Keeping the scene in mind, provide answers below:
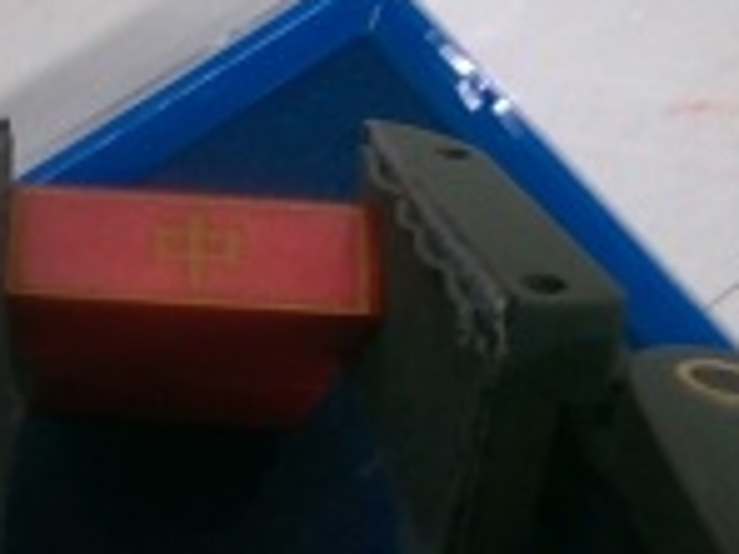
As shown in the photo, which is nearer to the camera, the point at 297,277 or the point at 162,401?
the point at 297,277

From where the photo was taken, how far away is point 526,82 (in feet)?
0.582

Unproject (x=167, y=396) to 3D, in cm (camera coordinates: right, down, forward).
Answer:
(-2.4, 1.4, 12.5)

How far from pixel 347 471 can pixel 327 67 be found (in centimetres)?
5.6

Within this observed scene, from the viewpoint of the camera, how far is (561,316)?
0.085 metres

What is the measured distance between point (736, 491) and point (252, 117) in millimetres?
92

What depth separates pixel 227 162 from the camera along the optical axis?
5.77 inches

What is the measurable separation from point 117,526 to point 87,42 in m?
0.079

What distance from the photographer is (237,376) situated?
0.119 m

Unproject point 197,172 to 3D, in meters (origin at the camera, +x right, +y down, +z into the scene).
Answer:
(-0.023, -0.014, 0.145)

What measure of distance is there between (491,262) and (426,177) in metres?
0.016

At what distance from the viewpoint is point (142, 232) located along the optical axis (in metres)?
0.102

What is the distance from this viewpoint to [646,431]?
0.258 ft

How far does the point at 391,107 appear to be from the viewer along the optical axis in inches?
6.05

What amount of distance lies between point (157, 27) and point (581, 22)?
6.7cm

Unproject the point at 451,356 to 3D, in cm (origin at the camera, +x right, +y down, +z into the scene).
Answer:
(0.6, 0.7, 9.2)

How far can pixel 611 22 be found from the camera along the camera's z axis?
185 mm

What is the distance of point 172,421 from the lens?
0.130 m

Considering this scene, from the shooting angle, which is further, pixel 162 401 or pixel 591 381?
pixel 162 401

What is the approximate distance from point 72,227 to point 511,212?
40 millimetres
